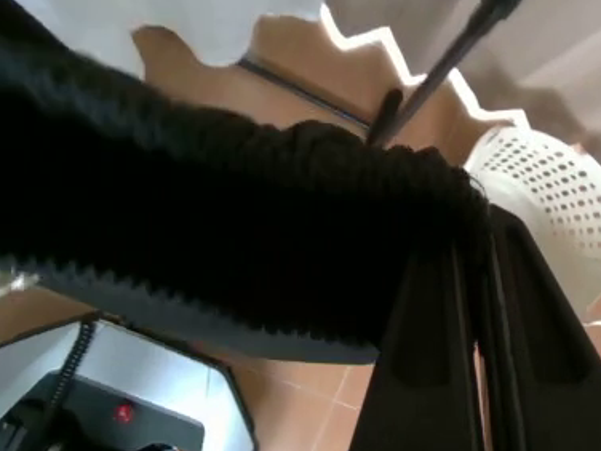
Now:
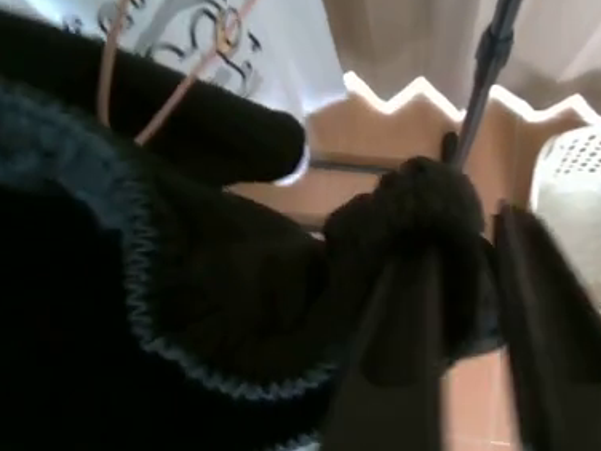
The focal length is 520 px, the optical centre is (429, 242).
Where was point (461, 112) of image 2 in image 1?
[415, 77]
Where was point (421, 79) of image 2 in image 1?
[386, 28]
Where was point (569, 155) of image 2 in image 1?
[502, 153]
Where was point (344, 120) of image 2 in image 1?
[295, 38]
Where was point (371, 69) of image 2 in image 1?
[343, 2]
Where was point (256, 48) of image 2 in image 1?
out of view
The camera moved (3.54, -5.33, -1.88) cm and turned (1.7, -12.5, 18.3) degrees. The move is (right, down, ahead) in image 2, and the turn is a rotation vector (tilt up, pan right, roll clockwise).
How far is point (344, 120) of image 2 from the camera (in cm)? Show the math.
Same point in image 1: (295, 38)
Lens distortion: small
Corrected for the turn = (295, 38) rotated by (-1.7, 12.5, -18.3) degrees = (359, 96)
Disparity in y = 96 - 120 = -24 px
Pixels from centre = 96 - 242 = -146 px
Depth = (focal length × move down - pixels from centre × move ahead) / disparity = (520 × (-5.33) - (-146) × (-1.88)) / (-24) = (-2771.6 - 274.48) / (-24) = -3046.08 / (-24) = 126.9 cm
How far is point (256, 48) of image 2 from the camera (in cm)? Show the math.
Same point in image 1: out of view, so can't triangulate
Estimated depth ≈ 62.2 cm
